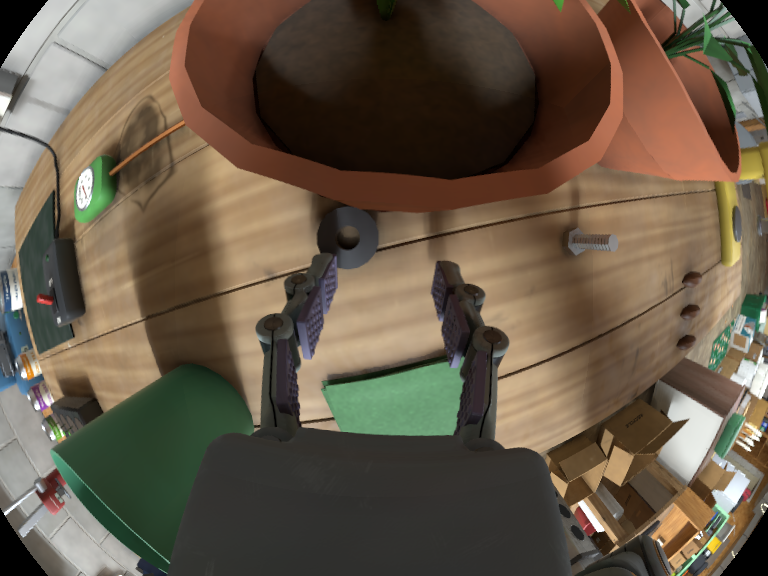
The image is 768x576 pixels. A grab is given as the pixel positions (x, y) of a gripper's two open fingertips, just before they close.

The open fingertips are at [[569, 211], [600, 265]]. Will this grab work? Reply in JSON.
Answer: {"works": true}

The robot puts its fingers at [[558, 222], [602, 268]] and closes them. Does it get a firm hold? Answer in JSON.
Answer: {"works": true}

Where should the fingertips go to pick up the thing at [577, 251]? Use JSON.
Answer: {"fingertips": [[567, 213], [595, 271]]}

